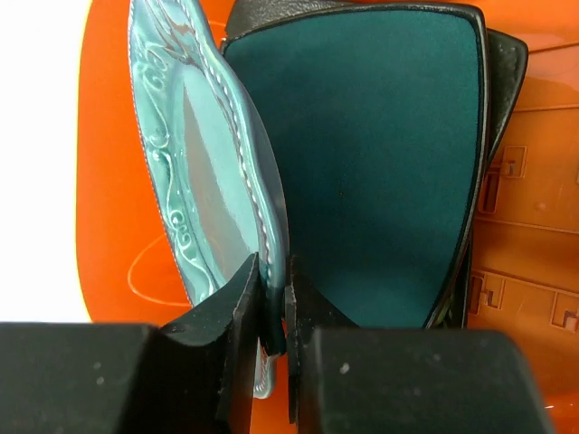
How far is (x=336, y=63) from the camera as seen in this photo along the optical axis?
0.18 meters

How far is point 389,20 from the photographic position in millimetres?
159

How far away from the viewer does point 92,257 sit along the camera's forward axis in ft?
1.03

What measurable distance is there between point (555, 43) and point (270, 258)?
0.628ft

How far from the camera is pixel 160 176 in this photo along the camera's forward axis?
0.665ft

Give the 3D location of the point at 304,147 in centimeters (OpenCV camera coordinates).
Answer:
(0.8, -4.3, 20.4)

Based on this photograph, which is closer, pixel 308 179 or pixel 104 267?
pixel 308 179

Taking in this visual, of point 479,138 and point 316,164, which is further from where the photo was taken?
point 316,164

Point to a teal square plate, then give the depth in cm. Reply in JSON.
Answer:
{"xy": [380, 173], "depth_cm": 17.8}

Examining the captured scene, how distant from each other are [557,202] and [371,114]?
4.38 inches

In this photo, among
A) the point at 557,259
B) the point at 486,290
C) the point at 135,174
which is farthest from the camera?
the point at 135,174

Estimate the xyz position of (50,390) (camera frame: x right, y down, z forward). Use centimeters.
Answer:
(-2.1, 1.4, 3.0)

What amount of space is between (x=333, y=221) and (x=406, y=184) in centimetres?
4.5

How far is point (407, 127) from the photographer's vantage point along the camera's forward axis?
0.542 feet

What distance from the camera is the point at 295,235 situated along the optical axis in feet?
0.70

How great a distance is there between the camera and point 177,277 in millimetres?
344

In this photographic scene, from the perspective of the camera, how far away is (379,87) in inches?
6.67

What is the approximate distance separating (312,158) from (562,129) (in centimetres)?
13.2
